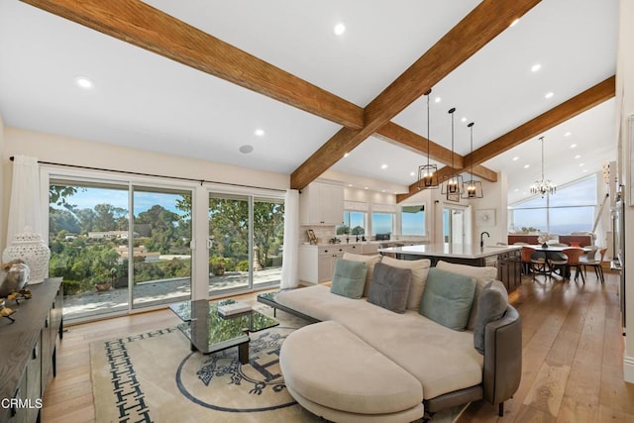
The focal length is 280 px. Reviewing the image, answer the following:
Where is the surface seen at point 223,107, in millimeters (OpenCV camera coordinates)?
(-1302, -1447, 3959)

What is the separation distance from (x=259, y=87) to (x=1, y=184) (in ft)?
10.5

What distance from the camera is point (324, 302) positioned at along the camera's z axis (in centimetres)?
342

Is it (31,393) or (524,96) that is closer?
(31,393)

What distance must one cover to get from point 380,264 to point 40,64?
413 centimetres

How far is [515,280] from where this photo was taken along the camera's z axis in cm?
541

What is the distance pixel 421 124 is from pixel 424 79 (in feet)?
6.81

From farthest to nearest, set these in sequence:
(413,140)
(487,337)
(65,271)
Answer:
(413,140) > (65,271) > (487,337)

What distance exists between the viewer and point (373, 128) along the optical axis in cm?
451

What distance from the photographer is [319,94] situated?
12.8ft

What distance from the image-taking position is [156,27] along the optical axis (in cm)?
250

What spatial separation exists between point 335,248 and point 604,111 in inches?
268

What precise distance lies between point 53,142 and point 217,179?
2.23m

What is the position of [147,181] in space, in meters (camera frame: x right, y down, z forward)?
(-2.67, -0.47, 4.48)

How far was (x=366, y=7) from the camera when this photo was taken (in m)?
2.81

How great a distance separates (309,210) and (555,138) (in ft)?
22.5

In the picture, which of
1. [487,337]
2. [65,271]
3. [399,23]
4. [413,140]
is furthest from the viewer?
[413,140]

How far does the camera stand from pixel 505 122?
6.19 metres

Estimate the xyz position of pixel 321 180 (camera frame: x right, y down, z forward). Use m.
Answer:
(0.10, -0.71, 6.56)

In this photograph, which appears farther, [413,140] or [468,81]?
[413,140]

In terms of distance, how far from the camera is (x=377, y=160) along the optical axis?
6.96m

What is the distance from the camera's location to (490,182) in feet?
32.1

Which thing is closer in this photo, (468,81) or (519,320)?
(519,320)
